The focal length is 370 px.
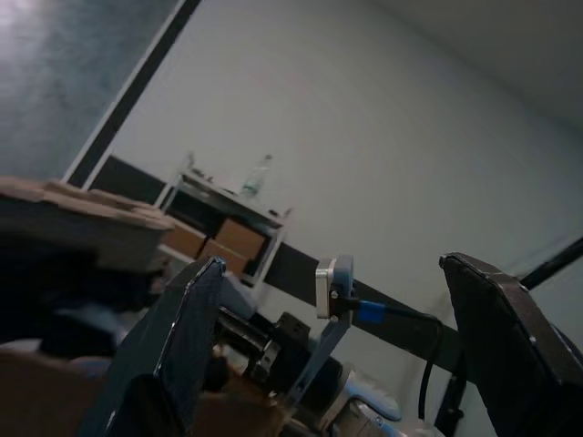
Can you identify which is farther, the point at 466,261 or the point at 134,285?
the point at 134,285

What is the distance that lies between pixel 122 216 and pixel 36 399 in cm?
15.1

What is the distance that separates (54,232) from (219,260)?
26.2 centimetres

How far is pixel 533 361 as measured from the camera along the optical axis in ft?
0.219

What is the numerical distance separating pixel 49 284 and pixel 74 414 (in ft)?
0.546

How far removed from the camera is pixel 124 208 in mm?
427

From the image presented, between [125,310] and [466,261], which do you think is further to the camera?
[125,310]

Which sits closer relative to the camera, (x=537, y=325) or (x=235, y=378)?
(x=537, y=325)

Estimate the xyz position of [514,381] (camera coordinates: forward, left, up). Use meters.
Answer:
(0.072, -0.043, -0.033)

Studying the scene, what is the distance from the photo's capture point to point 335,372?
0.320m

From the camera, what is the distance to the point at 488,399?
0.266ft

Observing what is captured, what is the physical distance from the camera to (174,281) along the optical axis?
0.283 ft

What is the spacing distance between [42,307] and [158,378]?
338 millimetres

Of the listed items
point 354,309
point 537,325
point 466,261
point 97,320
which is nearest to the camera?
point 537,325

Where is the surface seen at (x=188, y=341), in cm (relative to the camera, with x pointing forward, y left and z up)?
(7.8, 2.3, -2.7)

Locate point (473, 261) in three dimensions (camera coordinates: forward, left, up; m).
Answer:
(0.094, -0.045, -0.011)

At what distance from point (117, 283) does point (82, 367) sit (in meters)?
0.164

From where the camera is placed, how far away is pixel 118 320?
37.1 centimetres

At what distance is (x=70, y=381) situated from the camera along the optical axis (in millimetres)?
218

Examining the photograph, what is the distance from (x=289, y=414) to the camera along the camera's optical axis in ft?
1.045

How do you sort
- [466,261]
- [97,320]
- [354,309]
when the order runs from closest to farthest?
1. [466,261]
2. [354,309]
3. [97,320]

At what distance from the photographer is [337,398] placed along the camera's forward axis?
12.48 inches

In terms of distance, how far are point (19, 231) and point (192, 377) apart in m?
0.285
